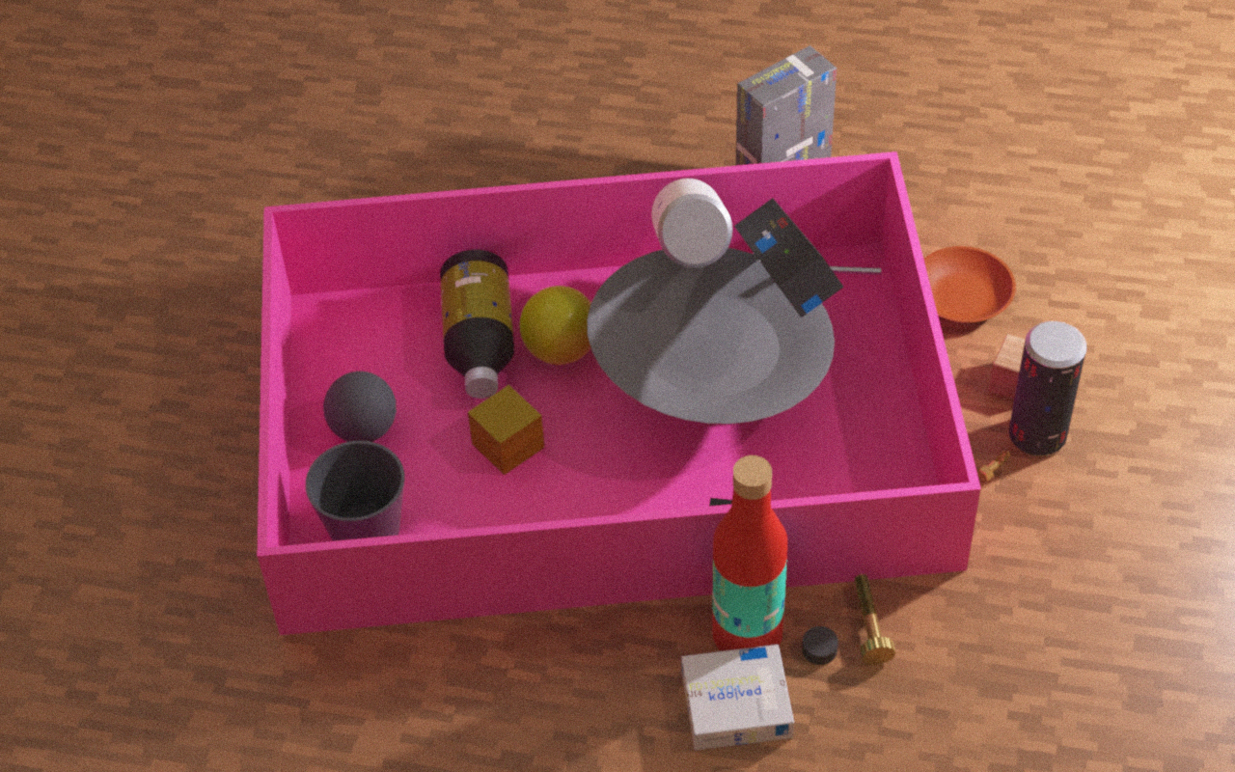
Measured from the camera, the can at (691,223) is 1.87 m away.
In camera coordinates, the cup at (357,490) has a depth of 1.89 m.
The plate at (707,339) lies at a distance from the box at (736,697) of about 0.35 m.
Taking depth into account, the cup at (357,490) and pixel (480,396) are 0.15 m apart.
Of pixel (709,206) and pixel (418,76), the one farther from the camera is pixel (418,76).
